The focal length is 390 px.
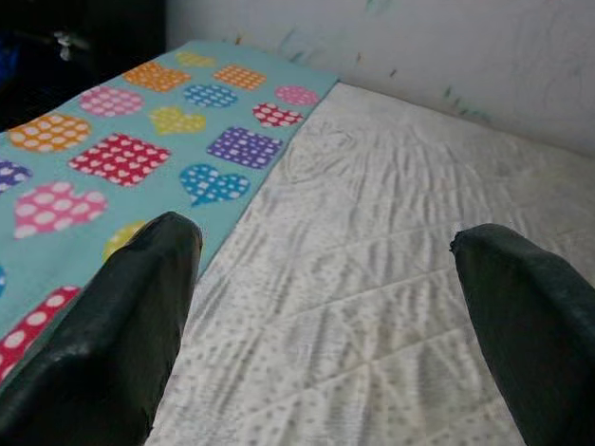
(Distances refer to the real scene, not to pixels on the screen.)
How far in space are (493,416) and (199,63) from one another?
42.75 inches

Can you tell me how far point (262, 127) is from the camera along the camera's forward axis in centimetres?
91.1

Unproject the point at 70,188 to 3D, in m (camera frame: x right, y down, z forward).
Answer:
(-0.373, -0.057, 0.632)

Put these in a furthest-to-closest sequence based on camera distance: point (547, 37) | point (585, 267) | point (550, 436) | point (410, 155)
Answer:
point (547, 37) > point (410, 155) > point (585, 267) > point (550, 436)

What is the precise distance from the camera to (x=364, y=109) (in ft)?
3.674

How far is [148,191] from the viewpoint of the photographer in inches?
26.10

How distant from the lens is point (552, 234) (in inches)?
31.44

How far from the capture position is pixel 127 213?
0.611 m

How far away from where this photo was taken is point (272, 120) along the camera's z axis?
95.1 centimetres

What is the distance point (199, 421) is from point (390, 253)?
390 millimetres

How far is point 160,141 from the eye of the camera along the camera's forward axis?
78.4cm

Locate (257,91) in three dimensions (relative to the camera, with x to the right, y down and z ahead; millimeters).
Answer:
(-110, -361, 1055)

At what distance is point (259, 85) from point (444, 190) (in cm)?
58.4

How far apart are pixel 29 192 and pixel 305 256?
1.469 feet

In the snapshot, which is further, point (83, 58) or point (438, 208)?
point (83, 58)

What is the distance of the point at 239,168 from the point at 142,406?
71.6 centimetres

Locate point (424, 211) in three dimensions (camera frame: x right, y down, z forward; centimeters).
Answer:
(25.3, -2.3, 76.8)

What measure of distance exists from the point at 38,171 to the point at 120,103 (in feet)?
0.923

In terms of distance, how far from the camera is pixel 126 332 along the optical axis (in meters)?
0.059

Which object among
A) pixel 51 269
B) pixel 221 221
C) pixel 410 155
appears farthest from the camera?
pixel 410 155

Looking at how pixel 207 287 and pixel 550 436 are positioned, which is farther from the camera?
pixel 207 287

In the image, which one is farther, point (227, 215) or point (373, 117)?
point (373, 117)

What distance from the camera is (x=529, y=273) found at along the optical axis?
0.073 metres
